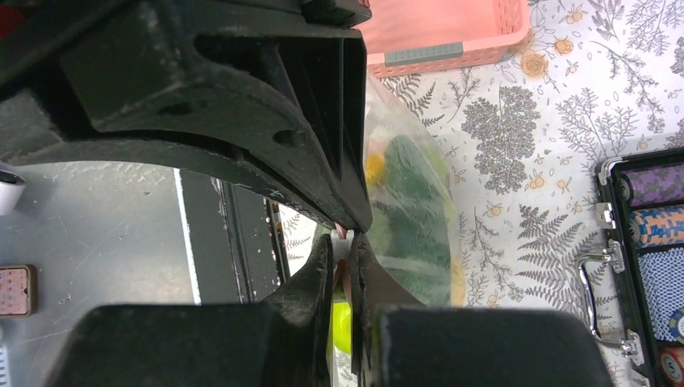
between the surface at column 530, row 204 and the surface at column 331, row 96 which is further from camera the surface at column 530, row 204
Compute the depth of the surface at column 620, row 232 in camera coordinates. approx. 14.2 in
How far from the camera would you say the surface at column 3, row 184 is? approx. 20.0 in
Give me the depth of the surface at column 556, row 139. approx. 16.1 in
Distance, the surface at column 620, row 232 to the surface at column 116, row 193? approx. 25.5 in
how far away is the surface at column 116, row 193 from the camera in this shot approx. 20.3 in
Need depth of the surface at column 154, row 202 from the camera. approx. 19.8 in
